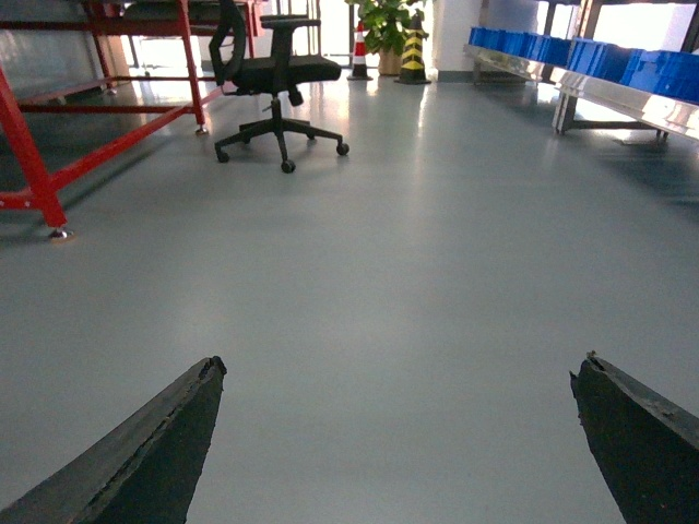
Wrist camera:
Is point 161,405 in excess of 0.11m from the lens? no
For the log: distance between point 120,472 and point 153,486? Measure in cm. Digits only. 1.0
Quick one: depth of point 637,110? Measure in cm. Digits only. 170.0
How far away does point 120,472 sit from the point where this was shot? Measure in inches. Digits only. 2.7
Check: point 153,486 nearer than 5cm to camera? no
